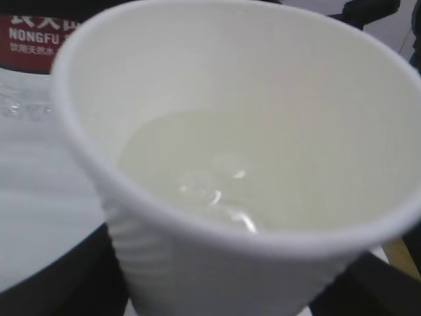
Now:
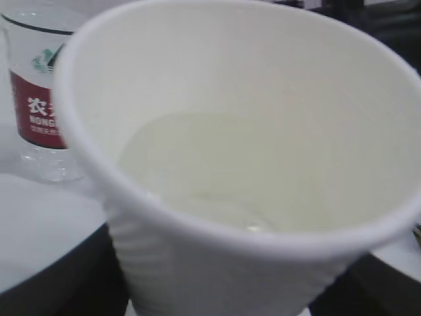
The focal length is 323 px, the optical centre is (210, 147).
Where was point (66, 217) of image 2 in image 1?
out of view
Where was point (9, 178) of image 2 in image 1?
out of view
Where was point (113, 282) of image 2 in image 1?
on the gripper
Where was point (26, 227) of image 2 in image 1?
out of view
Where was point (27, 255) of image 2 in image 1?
out of view
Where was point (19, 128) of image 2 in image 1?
out of view
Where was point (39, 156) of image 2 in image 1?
out of view
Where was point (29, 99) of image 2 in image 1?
out of view
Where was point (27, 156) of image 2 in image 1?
out of view
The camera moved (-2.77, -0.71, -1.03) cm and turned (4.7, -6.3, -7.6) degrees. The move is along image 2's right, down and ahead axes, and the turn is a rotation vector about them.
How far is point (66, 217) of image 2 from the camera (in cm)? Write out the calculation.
Match in image 1: out of view, so can't triangulate
Estimated depth ≈ 23.9 cm
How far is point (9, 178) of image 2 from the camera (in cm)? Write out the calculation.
Match in image 1: out of view, so can't triangulate
Estimated depth ≈ 25.8 cm
